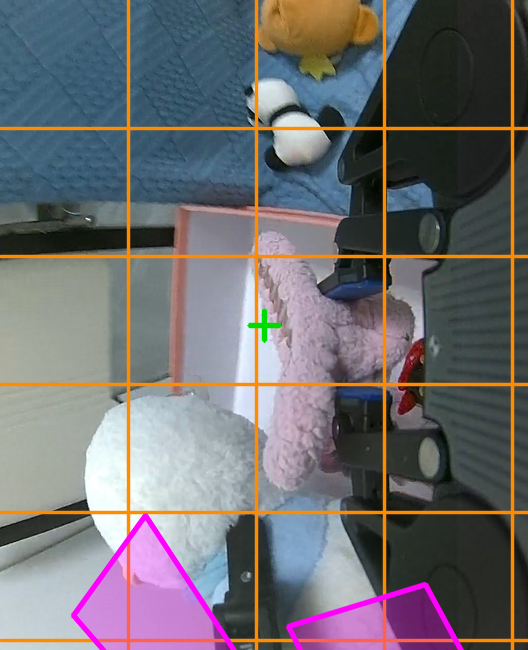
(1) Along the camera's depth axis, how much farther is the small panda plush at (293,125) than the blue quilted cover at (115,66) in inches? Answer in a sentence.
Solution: The extra depth of the small panda plush at (293,125) over the blue quilted cover at (115,66) is 3.5 in.
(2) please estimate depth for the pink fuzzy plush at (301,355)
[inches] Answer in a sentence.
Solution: Along the camera's viewing axis, the pink fuzzy plush at (301,355) is 4.3 in out.
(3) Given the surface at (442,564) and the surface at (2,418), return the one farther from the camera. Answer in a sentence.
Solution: Measured from the camera, the farther of the surface at (442,564) and the surface at (2,418) is the surface at (2,418).
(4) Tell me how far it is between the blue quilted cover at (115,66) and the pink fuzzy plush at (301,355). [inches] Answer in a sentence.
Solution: A straight line from the blue quilted cover at (115,66) to the pink fuzzy plush at (301,355) would be 11.4 in long.
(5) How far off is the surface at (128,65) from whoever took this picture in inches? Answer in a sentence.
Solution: The camera's distance to the surface at (128,65) comes out to 9.9 in.
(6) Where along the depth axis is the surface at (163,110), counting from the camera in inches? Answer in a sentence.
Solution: The camera sees the surface at (163,110) at a depth of 11.5 in.
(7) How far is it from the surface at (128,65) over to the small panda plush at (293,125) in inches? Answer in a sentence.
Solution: The surface at (128,65) and the small panda plush at (293,125) sit about 6.4 in from each other.
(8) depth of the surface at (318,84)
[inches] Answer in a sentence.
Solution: The distance between the lens and the surface at (318,84) is 13.7 in.
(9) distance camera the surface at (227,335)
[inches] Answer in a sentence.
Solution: The z-distance from the camera to the surface at (227,335) is 17.1 in.
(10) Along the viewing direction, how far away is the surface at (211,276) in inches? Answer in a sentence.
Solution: In camera coordinates, the surface at (211,276) has a depth of 15.4 in.
